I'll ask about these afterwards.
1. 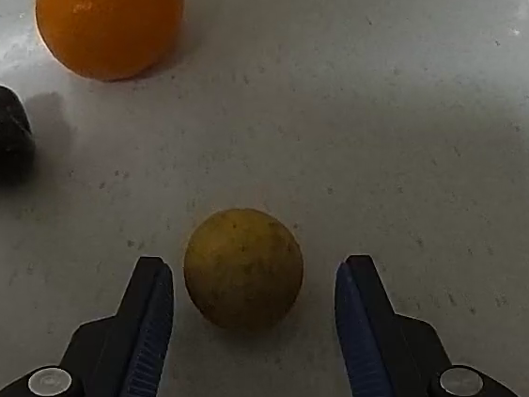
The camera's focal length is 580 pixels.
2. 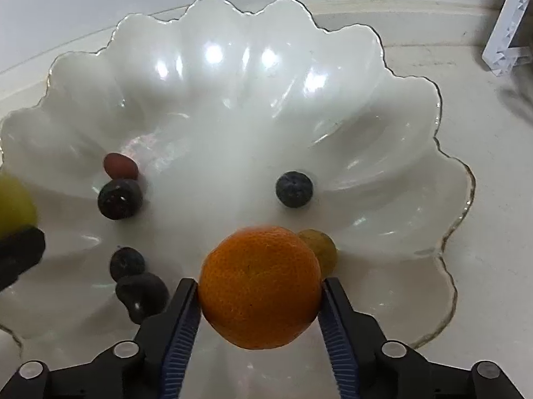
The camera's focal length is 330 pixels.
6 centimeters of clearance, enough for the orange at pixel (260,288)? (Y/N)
Y.

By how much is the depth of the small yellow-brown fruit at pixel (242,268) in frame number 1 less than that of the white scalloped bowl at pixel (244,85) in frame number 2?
12.9 centimeters.

